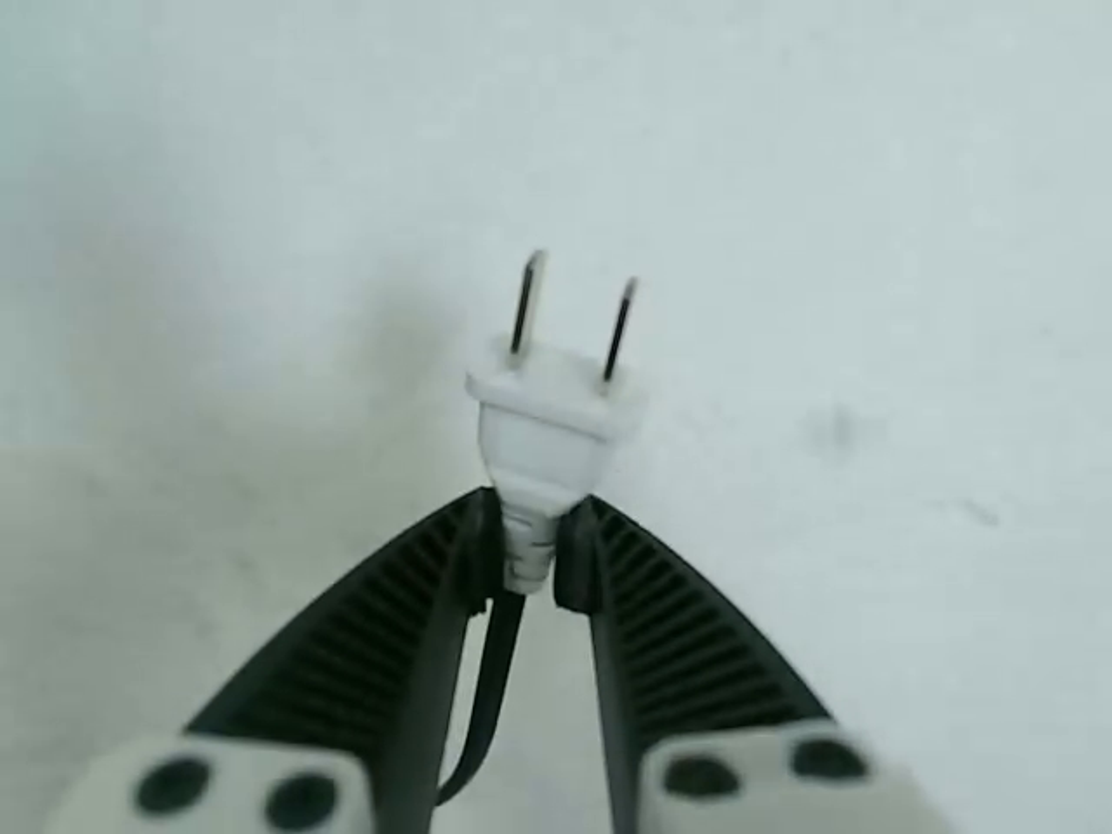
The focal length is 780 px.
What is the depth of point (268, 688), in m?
0.088
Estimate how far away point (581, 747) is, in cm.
18.7
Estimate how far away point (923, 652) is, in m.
0.171
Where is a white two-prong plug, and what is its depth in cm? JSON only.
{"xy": [558, 409], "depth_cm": 11.2}
